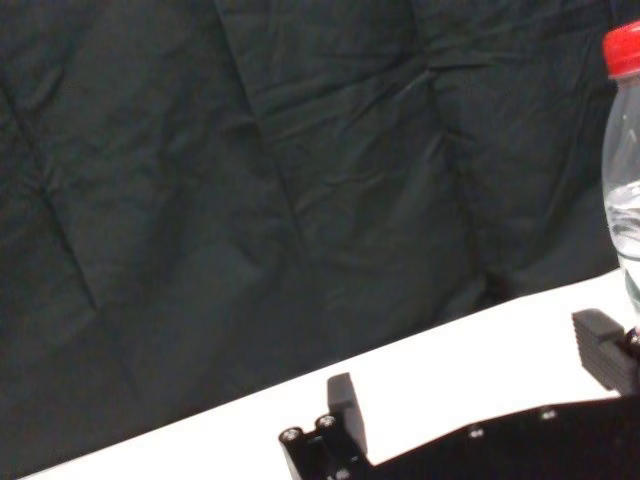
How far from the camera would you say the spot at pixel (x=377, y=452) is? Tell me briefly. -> About 0.443m from the camera.
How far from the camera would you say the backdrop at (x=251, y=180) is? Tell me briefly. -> About 0.563m from the camera.
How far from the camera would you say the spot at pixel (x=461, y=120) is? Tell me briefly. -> About 0.591m from the camera.
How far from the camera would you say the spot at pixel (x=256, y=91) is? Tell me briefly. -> About 0.542m from the camera.
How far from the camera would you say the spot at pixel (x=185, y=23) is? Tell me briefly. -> About 0.519m from the camera.
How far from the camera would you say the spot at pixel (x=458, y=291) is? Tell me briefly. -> About 0.646m from the camera.
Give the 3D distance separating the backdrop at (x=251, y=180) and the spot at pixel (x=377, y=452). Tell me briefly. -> Straight line: 0.268m.
